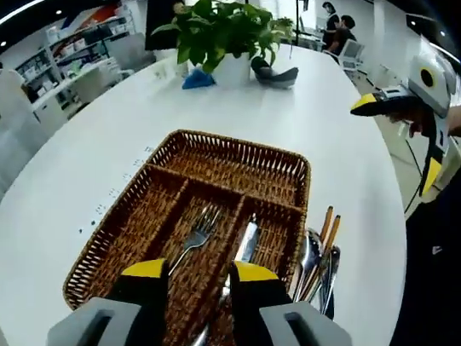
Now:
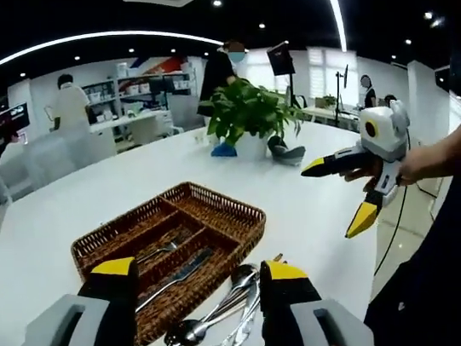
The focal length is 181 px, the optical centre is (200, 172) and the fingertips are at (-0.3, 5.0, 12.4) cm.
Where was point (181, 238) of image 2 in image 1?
[205, 220]
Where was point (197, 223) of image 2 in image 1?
[226, 194]
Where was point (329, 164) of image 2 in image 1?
[380, 103]
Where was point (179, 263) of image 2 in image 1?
[219, 262]
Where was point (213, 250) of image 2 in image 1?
[257, 225]
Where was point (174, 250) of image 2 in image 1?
[206, 244]
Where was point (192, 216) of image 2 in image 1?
[208, 183]
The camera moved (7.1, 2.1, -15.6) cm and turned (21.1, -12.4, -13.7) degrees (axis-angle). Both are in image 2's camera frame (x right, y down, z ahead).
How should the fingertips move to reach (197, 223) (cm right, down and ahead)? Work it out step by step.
Same point in image 1: (226, 194)
Lens distortion: small
Without the rotation = (226, 194) rotated by (-21.1, 12.4, 13.7) degrees = (258, 284)
Parallax in x = 258 - 197 = 61 px
Pixels from centre = 258 - 200 = 58 px
Depth = (focal length × move right - pixels from centre × move ahead) / parallax = (181 × 7.1 - 58 × (-15.6)) / 61 = (1285.1 - (-904.8)) / 61 = 2189.9 / 61 = 35.9 cm
Right of the camera ≈ -0.6 cm
Down from the camera ≈ 10.5 cm
Offset = (right, down, depth) - fingertips = (-0.6, 10.5, 35.9) - (-0.3, 5.0, 12.4) = (-0.3, 5.5, 23.5) cm
Between the fingers? no
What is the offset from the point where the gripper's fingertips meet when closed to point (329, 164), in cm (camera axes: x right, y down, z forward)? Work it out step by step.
Same point in image 1: (380, 103)
Lens distortion: too large to triangulate
Depth by eye ≈ 24.3 cm
Right of the camera ≈ 21.3 cm
Down from the camera ≈ -1.3 cm
Offset = (right, down, depth) - fingertips = (21.3, -1.3, 24.3) - (-0.3, 5.0, 12.4) = (21.6, -6.3, 11.9) cm
Between the fingers? no
